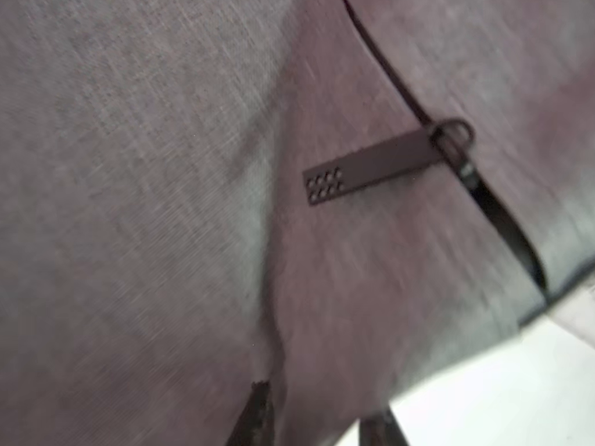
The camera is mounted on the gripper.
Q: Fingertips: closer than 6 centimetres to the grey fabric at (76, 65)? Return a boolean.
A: False
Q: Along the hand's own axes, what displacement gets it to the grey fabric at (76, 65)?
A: Left: 7.0 centimetres, up: 6.3 centimetres, forward: 4.8 centimetres
